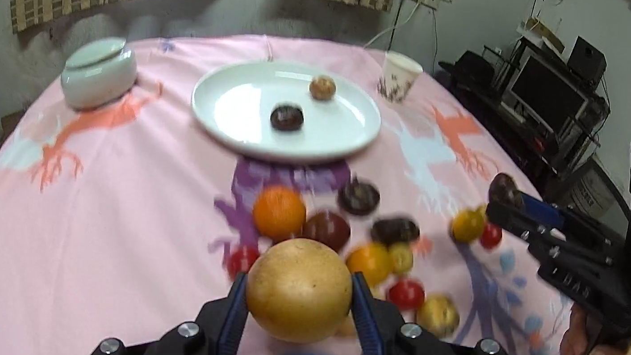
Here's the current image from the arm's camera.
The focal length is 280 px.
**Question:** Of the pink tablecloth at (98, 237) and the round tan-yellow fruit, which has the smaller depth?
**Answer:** The round tan-yellow fruit

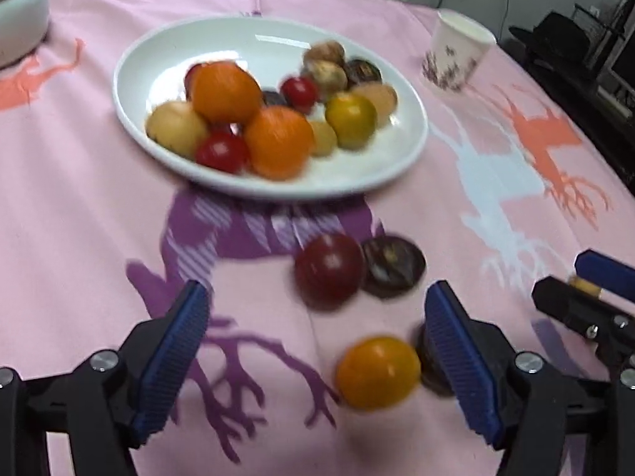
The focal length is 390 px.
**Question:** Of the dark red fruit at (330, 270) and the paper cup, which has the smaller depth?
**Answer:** The dark red fruit

